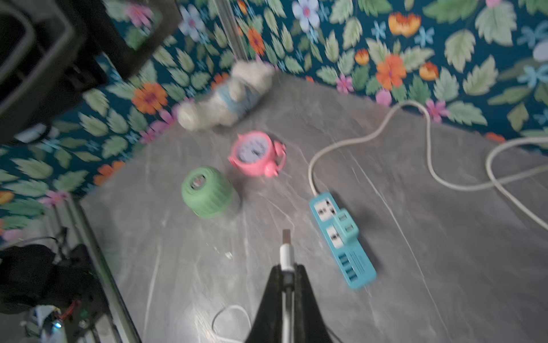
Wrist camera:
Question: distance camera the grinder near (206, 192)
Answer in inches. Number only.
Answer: 14.3

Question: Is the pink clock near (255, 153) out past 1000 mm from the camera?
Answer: nope

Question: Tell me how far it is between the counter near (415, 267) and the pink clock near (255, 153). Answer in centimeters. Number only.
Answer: 39.4

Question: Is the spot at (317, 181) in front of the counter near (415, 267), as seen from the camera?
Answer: nope

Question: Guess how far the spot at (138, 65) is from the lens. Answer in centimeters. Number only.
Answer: 14.7

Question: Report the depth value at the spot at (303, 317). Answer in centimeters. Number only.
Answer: 6.4

